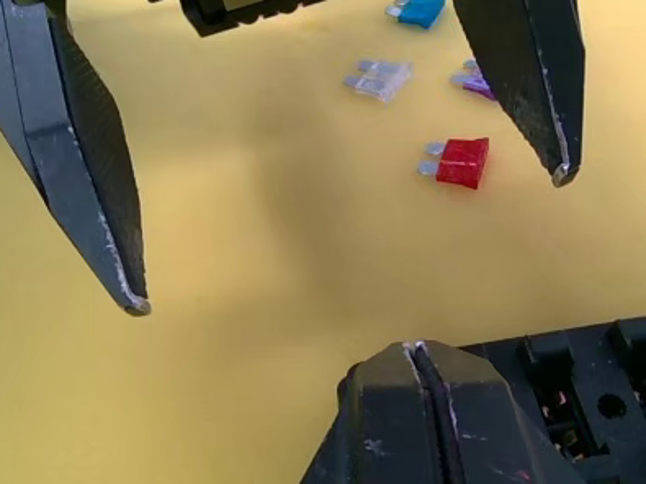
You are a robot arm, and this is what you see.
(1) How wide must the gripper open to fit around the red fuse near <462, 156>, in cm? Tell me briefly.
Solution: I'd put it at 1.3 centimeters.
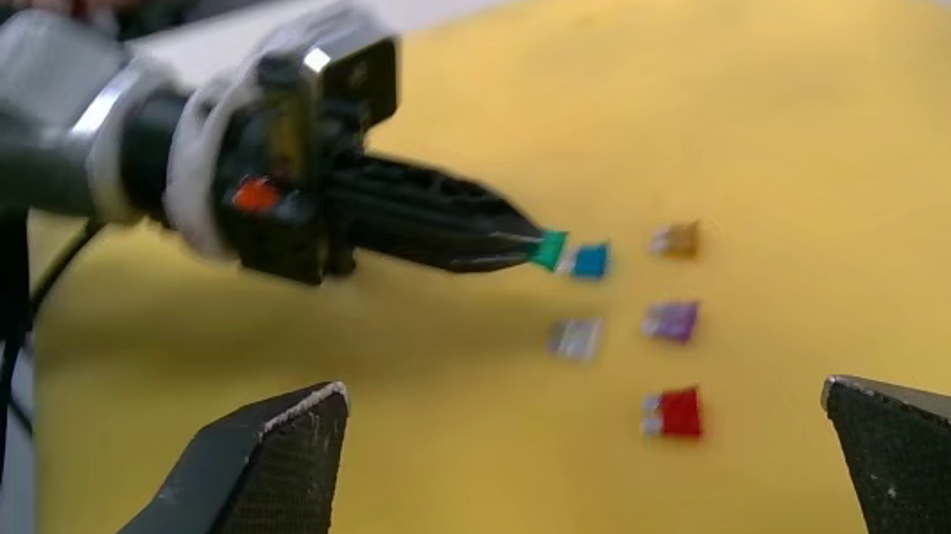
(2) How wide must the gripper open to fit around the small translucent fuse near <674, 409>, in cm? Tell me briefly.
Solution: I'd put it at 1.8 centimeters.
